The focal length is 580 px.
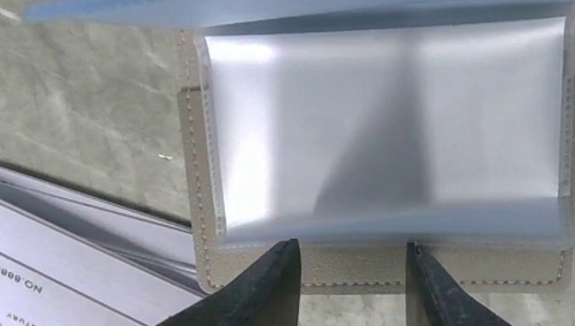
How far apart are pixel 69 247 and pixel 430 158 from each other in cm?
11.4

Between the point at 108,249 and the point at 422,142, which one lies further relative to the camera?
the point at 108,249

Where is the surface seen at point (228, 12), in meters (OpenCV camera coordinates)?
(-0.013, -0.033, 0.134)

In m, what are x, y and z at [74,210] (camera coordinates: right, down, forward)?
(-0.065, 0.015, 0.190)

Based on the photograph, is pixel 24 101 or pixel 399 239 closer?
pixel 399 239

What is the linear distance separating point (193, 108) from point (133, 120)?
0.019 m

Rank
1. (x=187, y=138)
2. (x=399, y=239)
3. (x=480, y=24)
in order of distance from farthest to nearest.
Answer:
(x=187, y=138) → (x=399, y=239) → (x=480, y=24)

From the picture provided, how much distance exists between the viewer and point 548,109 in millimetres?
131

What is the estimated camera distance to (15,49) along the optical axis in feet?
0.583

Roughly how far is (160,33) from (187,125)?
0.087 feet

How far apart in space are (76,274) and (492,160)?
0.131m

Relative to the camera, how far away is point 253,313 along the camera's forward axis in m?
0.097

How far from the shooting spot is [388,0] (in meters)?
0.124

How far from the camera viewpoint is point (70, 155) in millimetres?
187

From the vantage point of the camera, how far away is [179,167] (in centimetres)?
17.9

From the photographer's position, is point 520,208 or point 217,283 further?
point 217,283

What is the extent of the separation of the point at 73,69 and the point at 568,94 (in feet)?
0.445

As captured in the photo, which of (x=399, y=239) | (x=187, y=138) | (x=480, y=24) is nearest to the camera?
(x=480, y=24)

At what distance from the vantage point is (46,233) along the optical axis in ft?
0.612

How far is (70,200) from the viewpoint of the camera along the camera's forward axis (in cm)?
19.0

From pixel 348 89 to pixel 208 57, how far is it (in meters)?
0.040

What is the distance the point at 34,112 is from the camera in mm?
185

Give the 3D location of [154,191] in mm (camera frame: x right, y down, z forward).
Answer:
(-40, 9, 185)
